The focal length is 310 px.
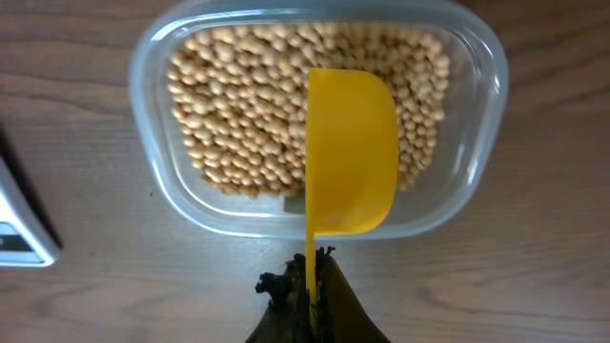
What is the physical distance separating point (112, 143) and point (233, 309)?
208 mm

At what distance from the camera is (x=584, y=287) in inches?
11.84

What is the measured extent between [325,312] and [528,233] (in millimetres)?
278

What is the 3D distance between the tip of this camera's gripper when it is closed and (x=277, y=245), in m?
0.19

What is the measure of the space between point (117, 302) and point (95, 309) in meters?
0.03

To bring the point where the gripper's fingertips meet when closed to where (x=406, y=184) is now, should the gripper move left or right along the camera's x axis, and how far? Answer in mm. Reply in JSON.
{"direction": "right", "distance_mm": 62}

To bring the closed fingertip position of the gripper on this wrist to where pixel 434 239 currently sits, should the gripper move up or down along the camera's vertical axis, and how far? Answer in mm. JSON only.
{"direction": "down", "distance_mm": 27}

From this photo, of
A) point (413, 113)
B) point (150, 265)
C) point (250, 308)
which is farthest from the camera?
point (250, 308)

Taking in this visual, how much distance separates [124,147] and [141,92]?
11.6 cm

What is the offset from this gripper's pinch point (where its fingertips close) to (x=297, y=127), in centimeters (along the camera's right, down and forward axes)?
(-0.2, -5.7, 6.4)

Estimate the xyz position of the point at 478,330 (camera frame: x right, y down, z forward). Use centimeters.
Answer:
(19.7, 17.9, 34.1)

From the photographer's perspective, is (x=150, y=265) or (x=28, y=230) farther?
(x=150, y=265)

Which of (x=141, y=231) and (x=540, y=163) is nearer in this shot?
(x=540, y=163)

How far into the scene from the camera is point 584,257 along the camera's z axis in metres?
0.28

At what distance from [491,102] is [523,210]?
168 millimetres

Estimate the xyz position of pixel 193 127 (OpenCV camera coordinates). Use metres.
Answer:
(-0.054, -0.021, 0.154)

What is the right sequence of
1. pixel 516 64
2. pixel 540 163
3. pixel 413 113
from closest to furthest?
pixel 413 113, pixel 516 64, pixel 540 163

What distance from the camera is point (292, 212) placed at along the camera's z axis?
0.18 metres

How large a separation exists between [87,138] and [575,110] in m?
0.34

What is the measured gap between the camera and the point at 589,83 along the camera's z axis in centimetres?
19.7

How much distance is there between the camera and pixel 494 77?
128 mm

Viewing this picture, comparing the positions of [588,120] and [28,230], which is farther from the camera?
[28,230]

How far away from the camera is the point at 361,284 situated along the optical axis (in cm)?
30.4

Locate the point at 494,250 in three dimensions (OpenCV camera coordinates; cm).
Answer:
(17.3, 7.2, 27.6)

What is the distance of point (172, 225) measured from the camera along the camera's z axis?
0.877ft

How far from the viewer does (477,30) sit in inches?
4.67

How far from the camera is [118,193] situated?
0.25 m
